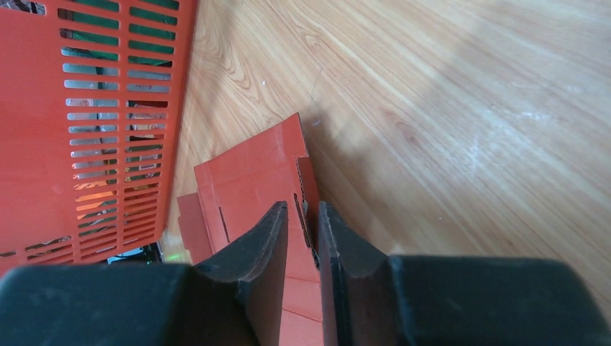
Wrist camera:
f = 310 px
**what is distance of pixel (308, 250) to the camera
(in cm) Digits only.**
18.7

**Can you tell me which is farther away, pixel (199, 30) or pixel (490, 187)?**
pixel (199, 30)

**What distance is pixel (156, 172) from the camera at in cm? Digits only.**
39.8

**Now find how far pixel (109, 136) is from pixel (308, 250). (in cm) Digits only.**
26.0

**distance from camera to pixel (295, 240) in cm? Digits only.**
19.6

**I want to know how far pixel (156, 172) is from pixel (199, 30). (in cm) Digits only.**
19.0

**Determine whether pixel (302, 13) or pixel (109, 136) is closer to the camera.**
pixel (302, 13)

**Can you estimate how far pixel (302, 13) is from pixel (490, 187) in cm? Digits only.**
13.8

